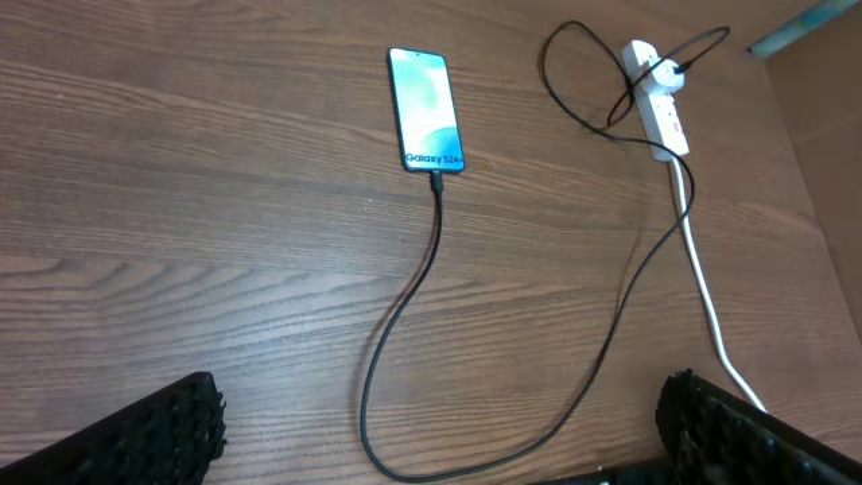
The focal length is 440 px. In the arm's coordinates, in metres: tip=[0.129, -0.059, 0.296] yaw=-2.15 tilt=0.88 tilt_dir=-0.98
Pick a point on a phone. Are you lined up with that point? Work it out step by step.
Phone: at (433, 150)
Going straight down, the gripper lands at: (266, 394)
Gap right in the image ≈ 0.142 m
Gap up in the image ≈ 0.260 m
Image right, in the arm's axes = (cos(yaw), sin(yaw)) = (cos(-2.15), sin(-2.15)) = (-0.547, -0.837)
Image up, in the arm's axes = (-sin(yaw), cos(yaw)) = (0.837, -0.547)
Move = gap right × image right + gap up × image up = 0.142 × (-0.547, -0.837) + 0.260 × (0.837, -0.547) = (0.140, -0.261) m
New position = tip + move = (0.129, -0.059) + (0.140, -0.261) = (0.269, -0.320) m
Length of the move = √(0.140² + (-0.261)²) = 0.296 m
Lined up (within 0.02 m)? 0.296 ≥ 0.02, so no
